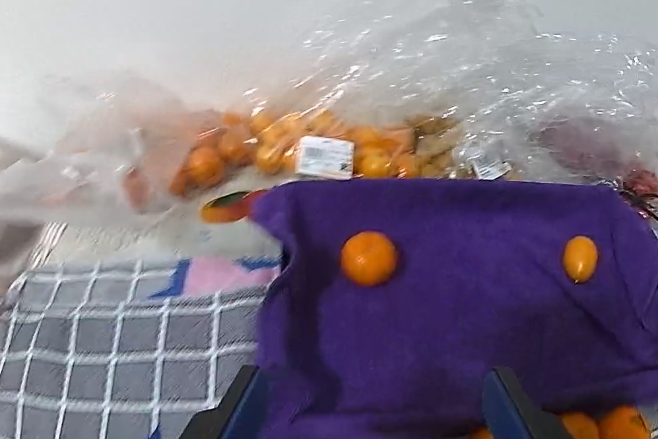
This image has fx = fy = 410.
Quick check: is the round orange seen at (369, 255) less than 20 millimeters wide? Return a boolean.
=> false
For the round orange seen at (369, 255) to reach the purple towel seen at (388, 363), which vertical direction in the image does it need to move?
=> down
